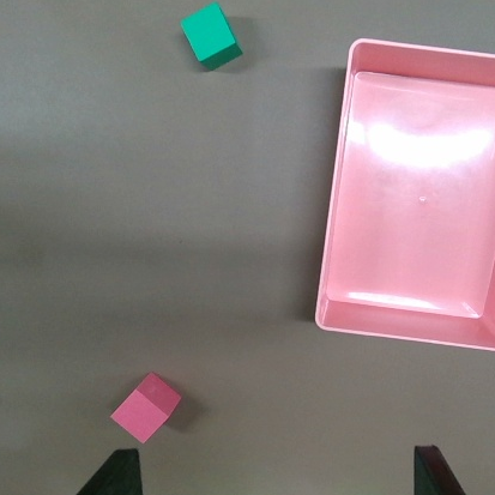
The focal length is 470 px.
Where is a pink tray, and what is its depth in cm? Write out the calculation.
Location: (453, 133)
Edge pixels: (428, 341), (465, 52)
Span in the image = sqrt((465 - 428)**2 + (341 - 52)**2) = 291 px
Real span ~ 32.6 cm
Distance = focal length * real span / span in the image = 470 * 32.6 / 291 = 52.7 cm
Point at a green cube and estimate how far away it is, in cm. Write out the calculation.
Location: (207, 31)
Edge pixels: (192, 46), (230, 27)
Span in the image = sqrt((230 - 192)**2 + (46 - 27)**2) = 42 px
Real span ~ 4.8 cm
Distance = focal length * real span / span in the image = 470 * 4.8 / 42 = 53.7 cm
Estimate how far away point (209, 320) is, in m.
0.66
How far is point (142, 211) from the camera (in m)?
0.63
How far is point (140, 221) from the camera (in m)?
0.63
